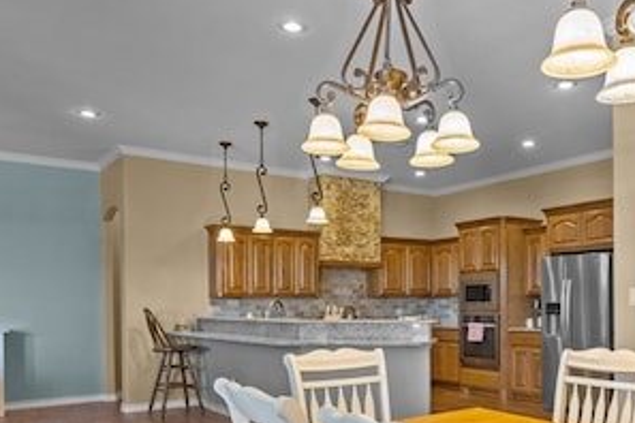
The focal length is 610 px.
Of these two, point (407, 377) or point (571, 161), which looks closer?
point (407, 377)

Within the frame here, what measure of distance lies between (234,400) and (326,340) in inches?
141

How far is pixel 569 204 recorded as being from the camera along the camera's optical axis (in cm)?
675

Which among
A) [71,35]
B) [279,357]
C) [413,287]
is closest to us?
[71,35]

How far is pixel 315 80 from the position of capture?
4.87 m

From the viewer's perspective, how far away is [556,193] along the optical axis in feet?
23.5

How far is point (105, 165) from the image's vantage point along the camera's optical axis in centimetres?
793

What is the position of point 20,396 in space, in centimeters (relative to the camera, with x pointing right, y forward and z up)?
(-325, 737, -214)

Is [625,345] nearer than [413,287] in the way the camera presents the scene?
Yes

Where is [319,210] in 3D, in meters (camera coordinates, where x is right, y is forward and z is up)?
(0.06, 6.21, -0.02)

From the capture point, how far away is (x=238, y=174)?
7.69 m

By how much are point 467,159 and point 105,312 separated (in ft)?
15.5

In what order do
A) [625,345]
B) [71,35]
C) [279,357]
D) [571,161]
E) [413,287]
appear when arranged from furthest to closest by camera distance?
[413,287] > [571,161] > [279,357] > [71,35] > [625,345]

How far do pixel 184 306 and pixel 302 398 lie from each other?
5.22m

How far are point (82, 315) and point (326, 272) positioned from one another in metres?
2.96

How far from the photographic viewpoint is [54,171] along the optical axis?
7914 millimetres

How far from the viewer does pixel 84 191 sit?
26.3 feet

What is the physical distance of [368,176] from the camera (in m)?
8.27

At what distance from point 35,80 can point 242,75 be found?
1.58 meters

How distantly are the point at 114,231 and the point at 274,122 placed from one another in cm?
289

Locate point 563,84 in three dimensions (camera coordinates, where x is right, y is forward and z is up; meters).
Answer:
(1.88, 4.54, 0.96)

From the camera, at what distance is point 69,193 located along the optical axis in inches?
312
